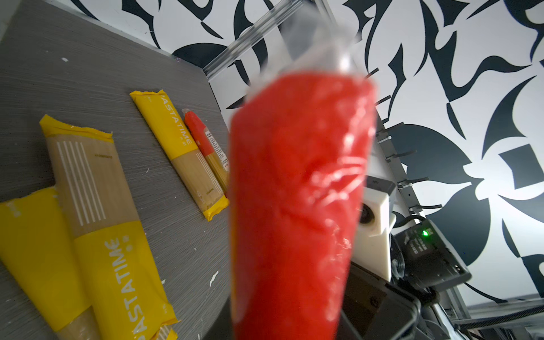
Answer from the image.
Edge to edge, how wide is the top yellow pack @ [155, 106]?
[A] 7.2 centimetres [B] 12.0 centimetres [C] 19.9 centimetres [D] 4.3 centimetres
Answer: A
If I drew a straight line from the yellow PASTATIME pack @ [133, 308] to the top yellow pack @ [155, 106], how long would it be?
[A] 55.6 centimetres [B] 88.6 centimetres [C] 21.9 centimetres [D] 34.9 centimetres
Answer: D
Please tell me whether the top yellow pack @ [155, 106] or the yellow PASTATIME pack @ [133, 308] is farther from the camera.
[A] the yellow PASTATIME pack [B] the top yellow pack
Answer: B
